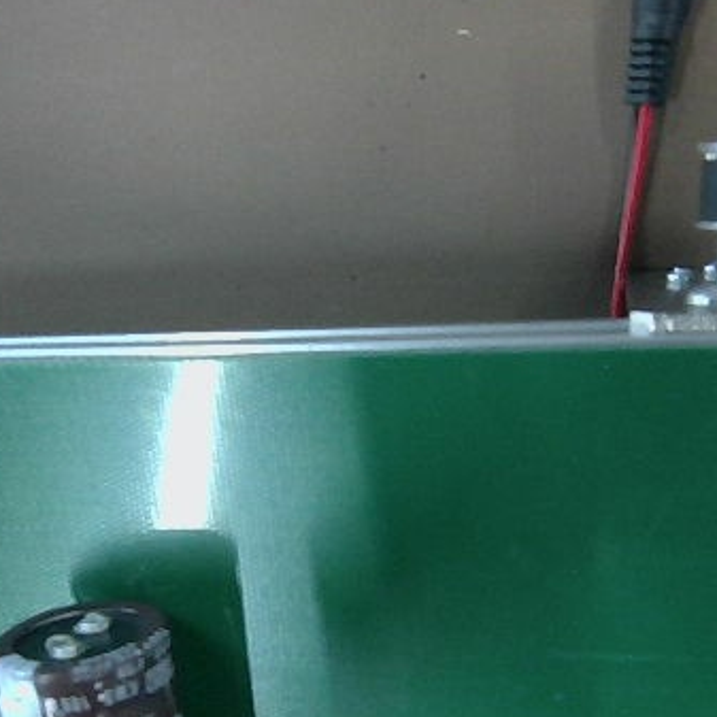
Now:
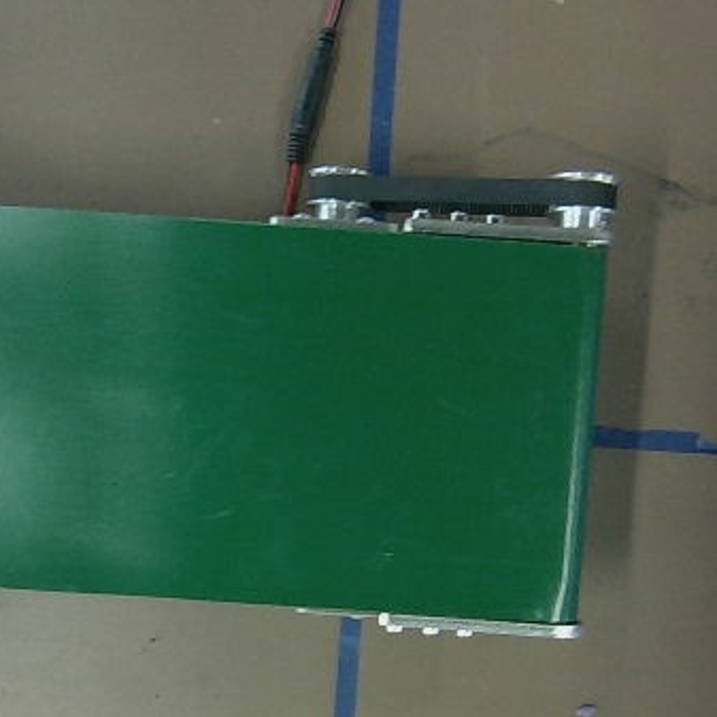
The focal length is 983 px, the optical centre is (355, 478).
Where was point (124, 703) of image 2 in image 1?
out of view
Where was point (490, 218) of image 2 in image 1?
out of view
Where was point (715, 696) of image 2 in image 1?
out of view
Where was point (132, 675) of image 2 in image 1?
out of view
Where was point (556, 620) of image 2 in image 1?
out of view
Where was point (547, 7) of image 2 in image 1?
out of view
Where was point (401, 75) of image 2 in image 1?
out of view
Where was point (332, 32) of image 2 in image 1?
out of view
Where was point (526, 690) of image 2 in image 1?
out of view
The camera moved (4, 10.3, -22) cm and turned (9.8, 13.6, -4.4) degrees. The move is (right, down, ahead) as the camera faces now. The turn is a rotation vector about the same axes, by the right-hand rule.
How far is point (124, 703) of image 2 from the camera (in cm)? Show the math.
In image 1: out of view, so can't triangulate
Depth by eye ≈ 46.6 cm
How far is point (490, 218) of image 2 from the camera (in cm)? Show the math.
In image 1: out of view, so can't triangulate
Depth by eye ≈ 38.4 cm
